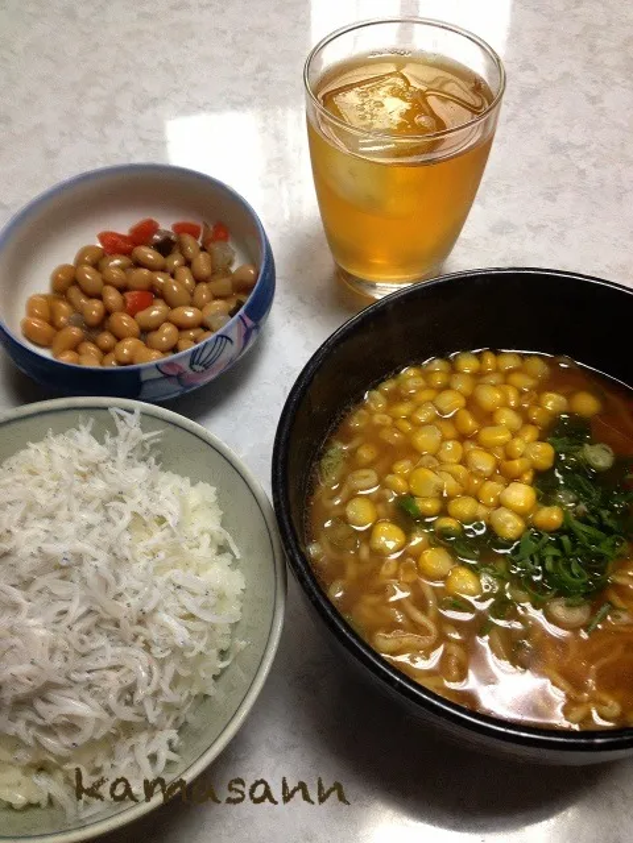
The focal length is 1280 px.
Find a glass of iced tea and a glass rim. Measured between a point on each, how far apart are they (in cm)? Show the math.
Glass of iced tea: pixel (398, 142), depth ≈ 44.0 cm
Glass rim: pixel (406, 21), depth ≈ 48.6 cm
Offset in the image plane ≈ 5.7 cm
Depth offset = 48.6 - 44.0 = 4.6 cm
Straight-line distance = √(offset in the image plane² + depth offset²) = √(5.7² + 4.6²) = 7.3 cm
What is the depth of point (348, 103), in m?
0.469
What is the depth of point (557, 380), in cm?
45.7
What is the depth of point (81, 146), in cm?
57.1
